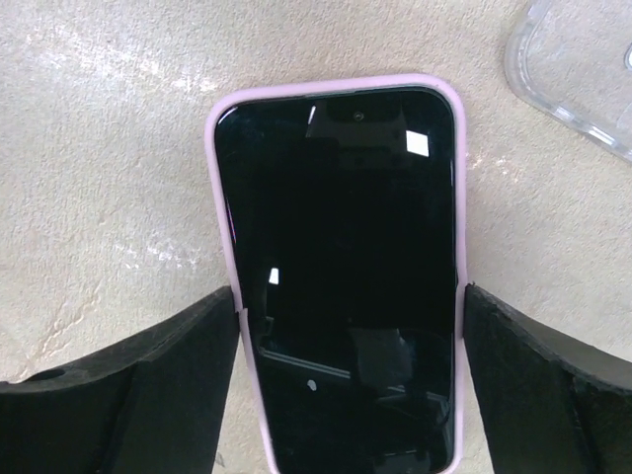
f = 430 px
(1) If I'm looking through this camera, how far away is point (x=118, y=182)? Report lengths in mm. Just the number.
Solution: 143
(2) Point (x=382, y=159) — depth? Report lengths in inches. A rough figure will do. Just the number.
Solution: 5
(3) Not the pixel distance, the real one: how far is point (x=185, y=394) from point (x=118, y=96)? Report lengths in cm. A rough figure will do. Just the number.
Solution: 9
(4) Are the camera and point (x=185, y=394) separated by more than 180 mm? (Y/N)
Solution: N.
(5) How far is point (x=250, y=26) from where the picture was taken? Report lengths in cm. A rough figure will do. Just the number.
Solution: 12
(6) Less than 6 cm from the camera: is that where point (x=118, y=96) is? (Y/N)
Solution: N.
